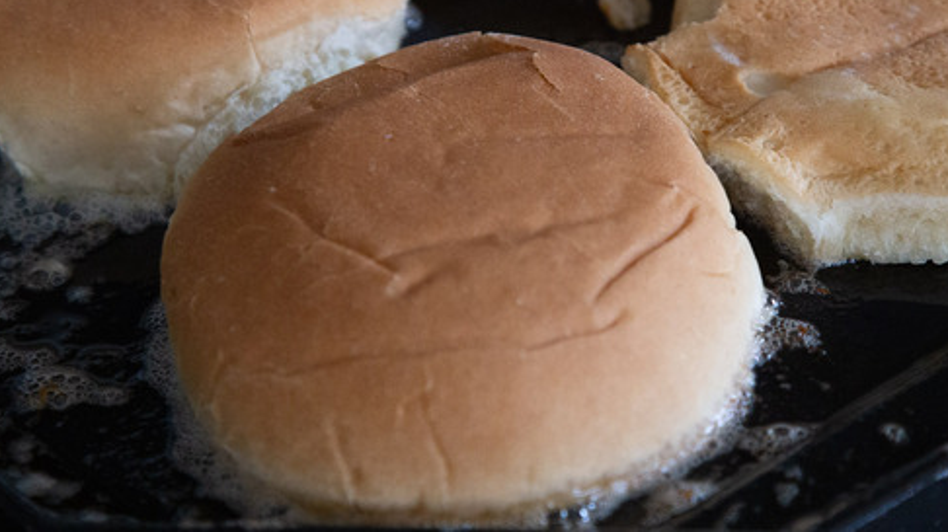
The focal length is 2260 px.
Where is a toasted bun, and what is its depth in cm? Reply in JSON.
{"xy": [461, 287], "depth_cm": 37.4}
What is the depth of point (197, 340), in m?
0.381
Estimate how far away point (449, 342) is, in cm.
36.8
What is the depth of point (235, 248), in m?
0.386
